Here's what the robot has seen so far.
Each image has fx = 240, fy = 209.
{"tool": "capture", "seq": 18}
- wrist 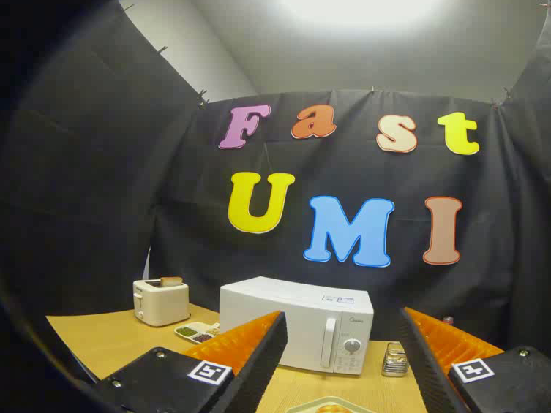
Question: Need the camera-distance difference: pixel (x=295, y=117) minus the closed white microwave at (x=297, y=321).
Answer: Approximately 65.9 centimetres.

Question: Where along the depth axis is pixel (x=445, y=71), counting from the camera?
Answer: 154.0 centimetres or so.

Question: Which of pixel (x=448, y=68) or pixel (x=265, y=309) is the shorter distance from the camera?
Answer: pixel (x=265, y=309)

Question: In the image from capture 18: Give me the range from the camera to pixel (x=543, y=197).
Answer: Maybe 43.7 centimetres.

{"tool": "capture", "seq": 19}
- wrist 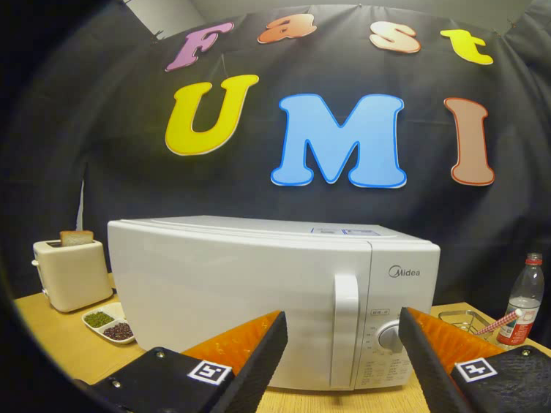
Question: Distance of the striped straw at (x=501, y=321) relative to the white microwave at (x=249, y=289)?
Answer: Roughly 31.1 centimetres.

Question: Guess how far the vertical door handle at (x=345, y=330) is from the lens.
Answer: Around 17.8 centimetres.

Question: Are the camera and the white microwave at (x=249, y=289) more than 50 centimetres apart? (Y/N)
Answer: N

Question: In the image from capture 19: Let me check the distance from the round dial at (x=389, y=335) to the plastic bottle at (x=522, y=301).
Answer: About 24.0 centimetres.

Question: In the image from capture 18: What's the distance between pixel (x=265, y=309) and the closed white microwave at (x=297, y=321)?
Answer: Roughly 8.4 centimetres.

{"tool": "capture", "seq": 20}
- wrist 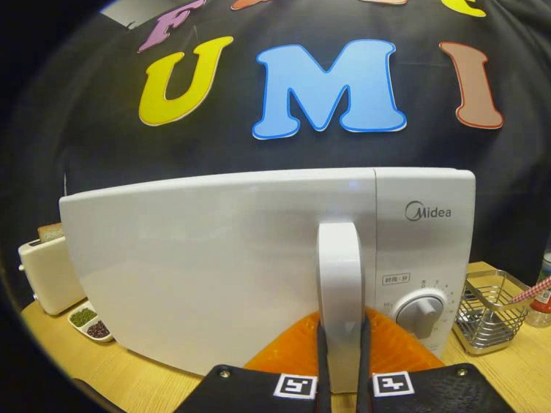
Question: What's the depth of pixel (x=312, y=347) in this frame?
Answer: It's 9.2 centimetres away.

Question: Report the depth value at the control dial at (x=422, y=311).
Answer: It's about 11.9 centimetres away.

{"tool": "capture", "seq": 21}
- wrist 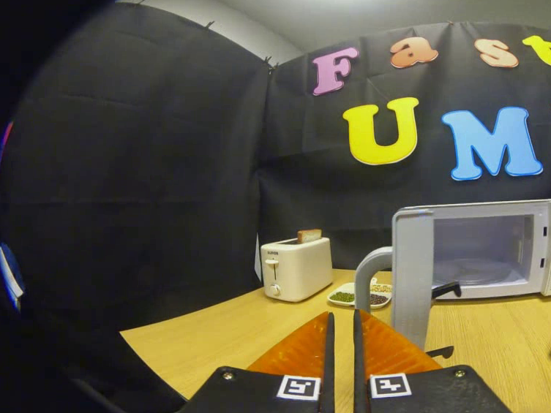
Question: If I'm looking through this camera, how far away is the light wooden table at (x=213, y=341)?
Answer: The light wooden table at (x=213, y=341) sits about 39.5 centimetres away.

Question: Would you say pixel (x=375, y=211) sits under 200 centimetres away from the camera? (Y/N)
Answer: Y

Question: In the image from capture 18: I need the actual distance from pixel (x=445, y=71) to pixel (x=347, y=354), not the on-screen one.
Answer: My estimate is 264.7 centimetres.

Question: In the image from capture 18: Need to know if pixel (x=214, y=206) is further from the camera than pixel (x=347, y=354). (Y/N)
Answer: Y

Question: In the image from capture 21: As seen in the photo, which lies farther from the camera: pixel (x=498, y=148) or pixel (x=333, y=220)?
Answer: Farther: pixel (x=333, y=220)

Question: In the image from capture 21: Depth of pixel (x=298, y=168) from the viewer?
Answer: About 105.1 centimetres from the camera.

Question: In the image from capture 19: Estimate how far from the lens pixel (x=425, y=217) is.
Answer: I'd say 48.5 centimetres.

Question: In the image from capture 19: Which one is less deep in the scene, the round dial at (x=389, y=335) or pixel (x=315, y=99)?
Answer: the round dial at (x=389, y=335)

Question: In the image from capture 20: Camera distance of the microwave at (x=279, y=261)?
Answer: Looks like 13.7 centimetres.

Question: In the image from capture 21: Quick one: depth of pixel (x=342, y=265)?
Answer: About 89.1 centimetres from the camera.

